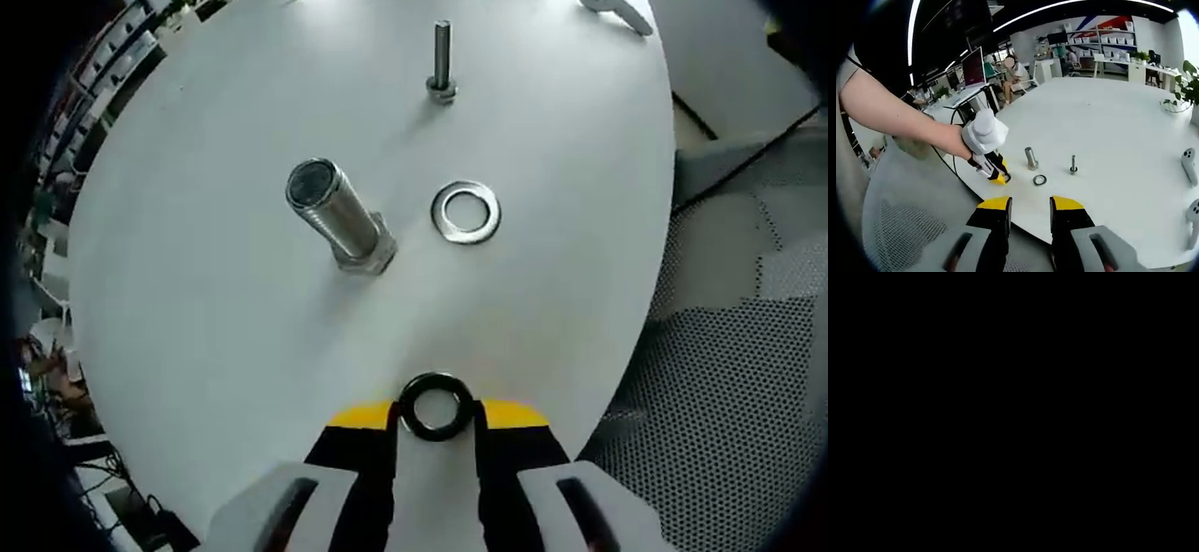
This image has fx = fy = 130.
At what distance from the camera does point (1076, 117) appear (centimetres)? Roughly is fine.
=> 50 cm
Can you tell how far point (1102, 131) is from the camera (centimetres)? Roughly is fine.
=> 38 cm
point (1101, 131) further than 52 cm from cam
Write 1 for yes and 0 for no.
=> 0
